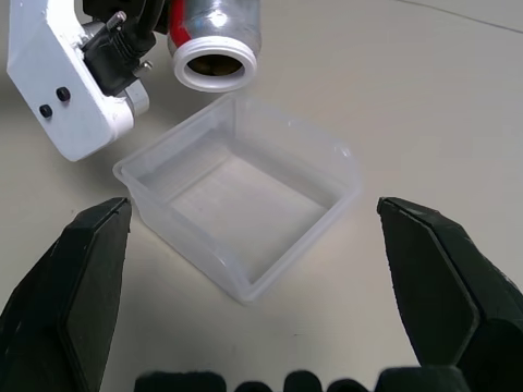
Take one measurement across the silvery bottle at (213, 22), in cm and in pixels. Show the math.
Physical size ≈ 5.1 cm
Opposite edges: (169, 19), (259, 27)
Size in pixels = √((259 − 169)² + (27 − 19)²) = 90 px
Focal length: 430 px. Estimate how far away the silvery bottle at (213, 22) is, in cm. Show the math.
Distance from the camera = focal length × physical size ÷ size in pixels = 430 × 5.1 ÷ 90 = 24.4 cm
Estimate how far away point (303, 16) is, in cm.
46.4
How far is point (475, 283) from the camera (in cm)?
8.4
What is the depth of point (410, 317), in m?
0.10
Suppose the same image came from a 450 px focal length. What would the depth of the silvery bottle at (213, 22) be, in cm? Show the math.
Distance from the camera = focal length × physical size ÷ size in pixels = 450 × 5.1 ÷ 90 = 25.5 cm
